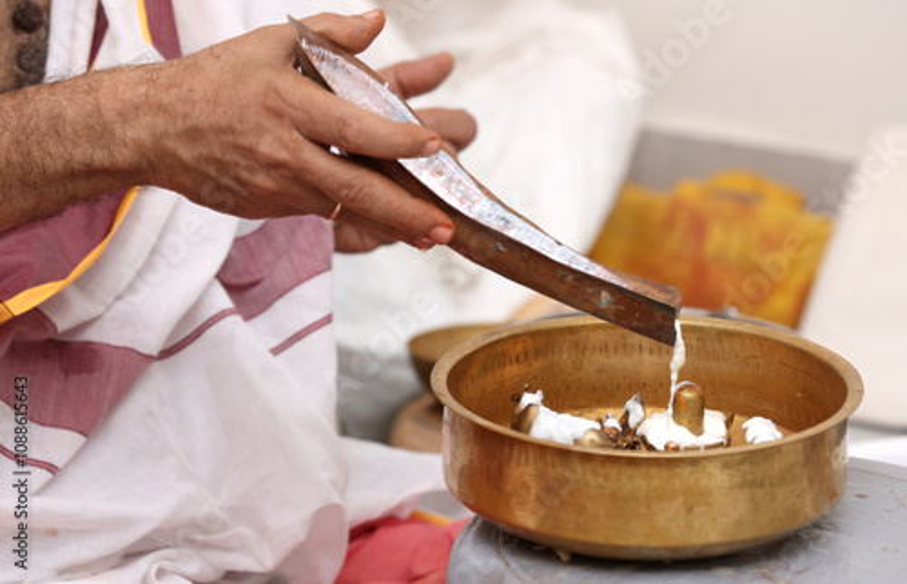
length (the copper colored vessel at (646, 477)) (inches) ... 8.6
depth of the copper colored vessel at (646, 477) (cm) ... 93.1
